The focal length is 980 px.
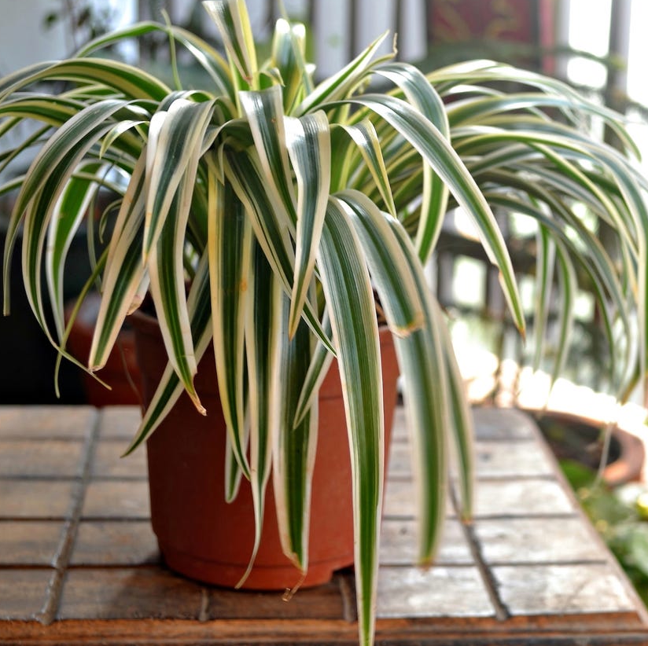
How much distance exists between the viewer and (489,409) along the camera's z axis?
1172mm

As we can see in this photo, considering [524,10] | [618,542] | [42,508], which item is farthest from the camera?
[524,10]

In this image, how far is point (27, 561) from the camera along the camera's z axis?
2.66ft

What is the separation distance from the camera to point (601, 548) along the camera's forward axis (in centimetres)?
88

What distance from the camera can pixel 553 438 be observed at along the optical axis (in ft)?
6.63

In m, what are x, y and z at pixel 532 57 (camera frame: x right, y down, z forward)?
(0.44, -0.57, 2.08)

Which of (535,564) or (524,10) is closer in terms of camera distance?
(535,564)

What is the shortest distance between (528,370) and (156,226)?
2012 mm

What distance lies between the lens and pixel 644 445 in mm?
1957

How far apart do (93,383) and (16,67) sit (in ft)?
4.32

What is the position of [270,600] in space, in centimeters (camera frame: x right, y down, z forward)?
(-4, 22, 78)

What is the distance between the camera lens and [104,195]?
7.81 ft

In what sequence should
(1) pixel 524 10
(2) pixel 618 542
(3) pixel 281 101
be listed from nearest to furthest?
(3) pixel 281 101 < (2) pixel 618 542 < (1) pixel 524 10

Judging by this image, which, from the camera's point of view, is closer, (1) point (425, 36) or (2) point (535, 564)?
(2) point (535, 564)

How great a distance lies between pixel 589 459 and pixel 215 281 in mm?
1529

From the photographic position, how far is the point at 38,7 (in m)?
2.87

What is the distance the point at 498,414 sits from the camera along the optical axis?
1.16 m

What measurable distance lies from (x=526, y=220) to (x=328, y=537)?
1.43 meters

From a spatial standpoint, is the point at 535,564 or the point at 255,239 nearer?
the point at 255,239

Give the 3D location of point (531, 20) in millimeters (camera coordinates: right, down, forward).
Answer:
(475, -693, 2240)

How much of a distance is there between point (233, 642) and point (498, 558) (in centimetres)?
25

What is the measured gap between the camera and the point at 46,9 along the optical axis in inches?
114

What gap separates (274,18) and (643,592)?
2.09 metres
